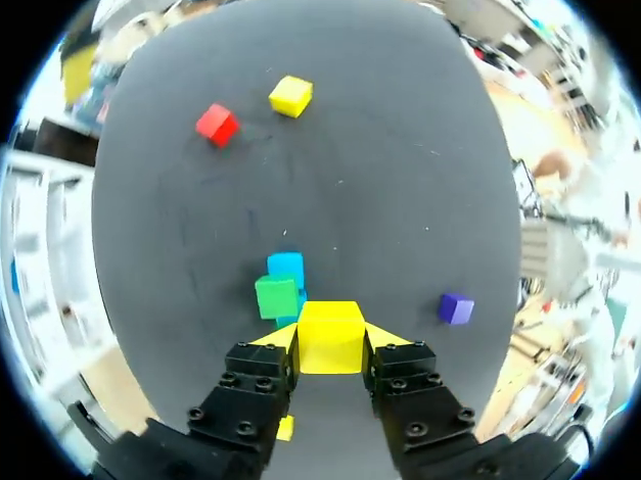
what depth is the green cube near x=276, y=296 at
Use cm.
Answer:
15.6
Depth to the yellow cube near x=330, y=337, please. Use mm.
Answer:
95
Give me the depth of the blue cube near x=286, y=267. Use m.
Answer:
0.187
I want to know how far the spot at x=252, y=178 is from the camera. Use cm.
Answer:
21.0
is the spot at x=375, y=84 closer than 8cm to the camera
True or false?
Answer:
False.
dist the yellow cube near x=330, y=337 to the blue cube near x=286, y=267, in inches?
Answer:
4.0
